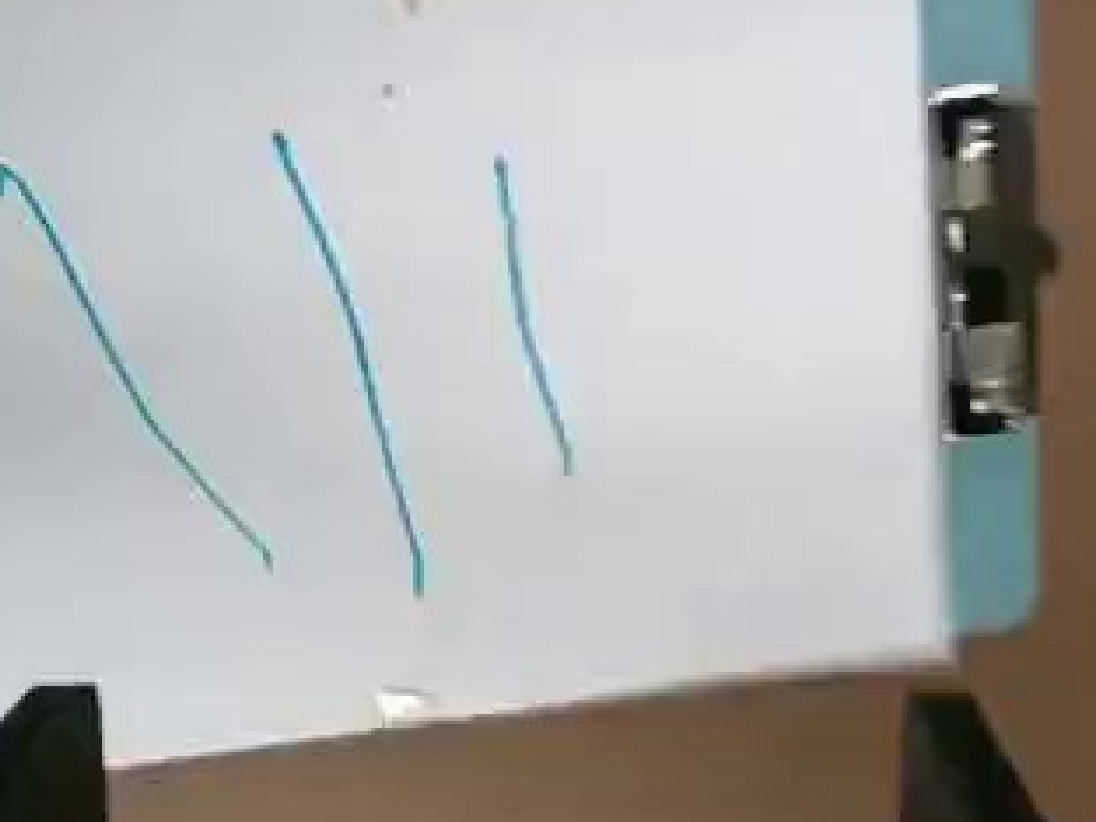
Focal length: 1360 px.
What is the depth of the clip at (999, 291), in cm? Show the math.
True size ~ 9.8 cm
Opposite edges: (986, 88), (1008, 430)
Size in pixels = sqrt((1008 - 986)**2 + (430 - 88)**2) = 343 px
Depth = focal length * true size / size in pixels = 1360 * 9.8 / 343 = 38.9 cm
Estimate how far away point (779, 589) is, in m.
0.387
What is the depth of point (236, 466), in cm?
35.4
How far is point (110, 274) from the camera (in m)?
0.339
